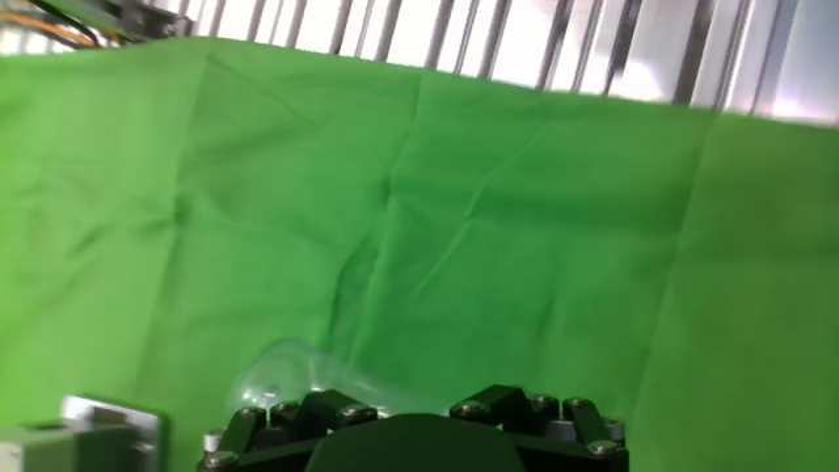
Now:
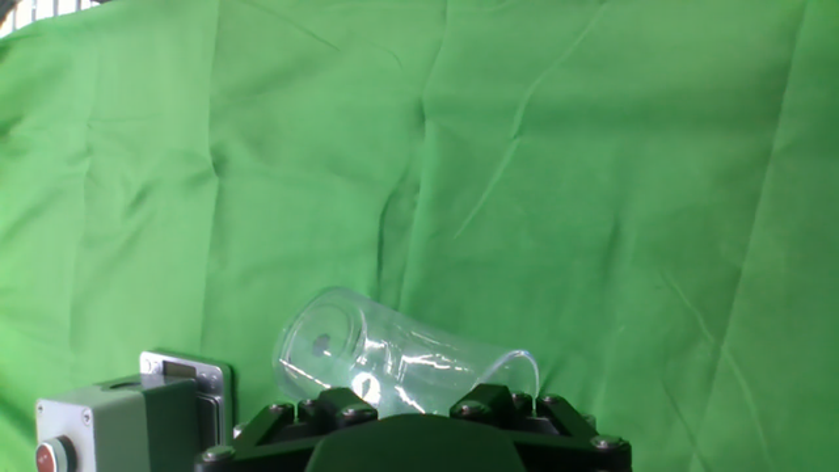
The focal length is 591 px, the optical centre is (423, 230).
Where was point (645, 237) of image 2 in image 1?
[573, 314]
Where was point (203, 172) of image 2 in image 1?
[162, 220]
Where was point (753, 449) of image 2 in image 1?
out of view
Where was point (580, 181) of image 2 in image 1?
[521, 261]
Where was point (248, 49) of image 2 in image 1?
[226, 113]
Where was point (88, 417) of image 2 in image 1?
[16, 455]
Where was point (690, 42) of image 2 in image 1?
[615, 158]
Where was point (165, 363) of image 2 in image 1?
[95, 408]
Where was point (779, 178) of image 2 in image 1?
[680, 274]
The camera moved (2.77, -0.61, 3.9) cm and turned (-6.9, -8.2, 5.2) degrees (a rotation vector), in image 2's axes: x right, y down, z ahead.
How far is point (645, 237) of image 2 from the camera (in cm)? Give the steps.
Match in image 1: (573, 314)
Lens distortion: small
Without the rotation = (573, 314) rotated by (6.9, 8.2, -5.2) degrees = (669, 226)
Disparity in x = 669 - 645 = 24 px
Pixels from centre = 669 - 423 = 246 px
Depth = (focal length * move right - pixels from centre * move ahead) / disparity = (591 * 2.77 - 246 * 3.9) / 24 = (1637.07 - 959.4) / 24 = 677.67 / 24 = 28.2 cm
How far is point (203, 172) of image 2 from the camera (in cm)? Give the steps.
Match in image 1: (162, 220)
Lens distortion: small
Without the rotation = (162, 220) rotated by (6.9, 8.2, -5.2) degrees = (253, 170)
Disparity in x = 253 - 203 = 50 px
Pixels from centre = 253 - 423 = -170 px
Depth = (focal length * move right - pixels from centre * move ahead) / disparity = (591 * 2.77 - (-170) * 3.9) / 50 = (1637.07 - (-663)) / 50 = 2300.07 / 50 = 46.0 cm
